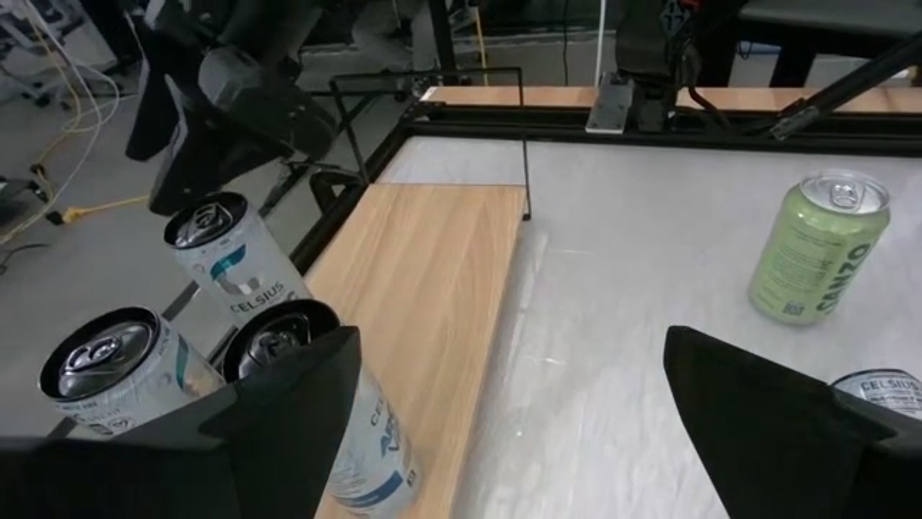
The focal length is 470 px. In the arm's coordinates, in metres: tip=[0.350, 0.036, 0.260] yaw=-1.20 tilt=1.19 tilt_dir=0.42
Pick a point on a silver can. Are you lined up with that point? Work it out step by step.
Silver can: at (888, 388)
Where the gripper would land if lowered vertically: below the image
Offset right in the image ≈ 0.235 m
Offset up in the image ≈ 0.100 m
Image right, in the arm's axes = (cos(yaw), sin(yaw)) = (cos(-1.20), sin(-1.20)) = (0.362, -0.932)
Image up, in the arm's axes = (-sin(yaw), cos(yaw)) = (0.932, 0.362)
Move = offset right × image right + offset up × image up = 0.235 × (0.362, -0.932) + 0.100 × (0.932, 0.362) = (0.178, -0.183) m
Target = tip + move = (0.350, 0.036) + (0.178, -0.183) = (0.528, -0.147) m
Length of the move = √(0.178² + (-0.183)²) = 0.255 m
Lined up (within 0.02 m)? 0.255 ≥ 0.02, so no
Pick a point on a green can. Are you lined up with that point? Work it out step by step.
Green can: at (833, 215)
Where the gripper would land if lowered vertically: below the image
Offset right in the image ≈ 0.232 m
Offset up in the image ≈ 0.197 m
Image right, in the arm's axes = (cos(yaw), sin(yaw)) = (cos(-1.20), sin(-1.20)) = (0.362, -0.932)
Image up, in the arm's axes = (-sin(yaw), cos(yaw)) = (0.932, 0.362)
Move = offset right × image right + offset up × image up = 0.232 × (0.362, -0.932) + 0.197 × (0.932, 0.362) = (0.268, -0.145) m
Target = tip + move = (0.350, 0.036) + (0.268, -0.145) = (0.618, -0.109) m
Length of the move = √(0.268² + (-0.145)²) = 0.305 m
Lined up (within 0.02 m)? 0.305 ≥ 0.02, so no
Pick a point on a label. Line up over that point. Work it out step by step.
Label: at (376, 475)
Where the gripper would land if lowered vertically: below the image
Offset right in the image ≈ -0.081 m
Offset up in the image ≈ 0.043 m
Image right, in the arm's axes = (cos(yaw), sin(yaw)) = (cos(-1.20), sin(-1.20)) = (0.362, -0.932)
Image up, in the arm's axes = (-sin(yaw), cos(yaw)) = (0.932, 0.362)
Move = offset right × image right + offset up × image up = -0.081 × (0.362, -0.932) + 0.043 × (0.932, 0.362) = (0.011, 0.091) m
Target = tip + move = (0.350, 0.036) + (0.011, 0.091) = (0.361, 0.127) m
Length of the move = √(0.011² + 0.091²) = 0.092 m
Already lined up (within 0.02 m)? 0.092 ≥ 0.02, so no
